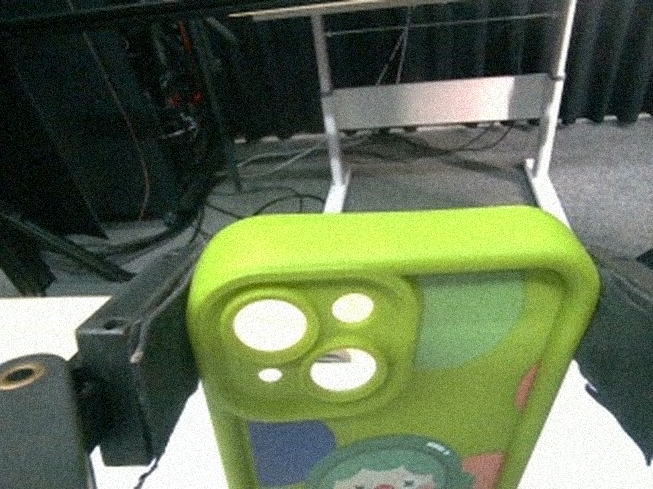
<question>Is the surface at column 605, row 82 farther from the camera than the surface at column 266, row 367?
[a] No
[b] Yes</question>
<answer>[b]</answer>
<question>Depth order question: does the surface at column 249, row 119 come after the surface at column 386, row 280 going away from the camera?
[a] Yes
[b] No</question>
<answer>[a]</answer>
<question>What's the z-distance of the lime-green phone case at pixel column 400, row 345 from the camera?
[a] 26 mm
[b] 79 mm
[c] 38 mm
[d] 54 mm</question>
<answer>[b]</answer>
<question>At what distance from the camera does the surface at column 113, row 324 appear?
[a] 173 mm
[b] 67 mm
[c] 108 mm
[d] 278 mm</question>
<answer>[b]</answer>
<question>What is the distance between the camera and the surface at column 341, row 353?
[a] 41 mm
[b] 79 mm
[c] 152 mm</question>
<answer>[b]</answer>
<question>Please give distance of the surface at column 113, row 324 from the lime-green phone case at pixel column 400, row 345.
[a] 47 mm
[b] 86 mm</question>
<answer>[a]</answer>
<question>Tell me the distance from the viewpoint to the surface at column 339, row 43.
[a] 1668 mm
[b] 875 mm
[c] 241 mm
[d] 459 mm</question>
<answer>[a]</answer>
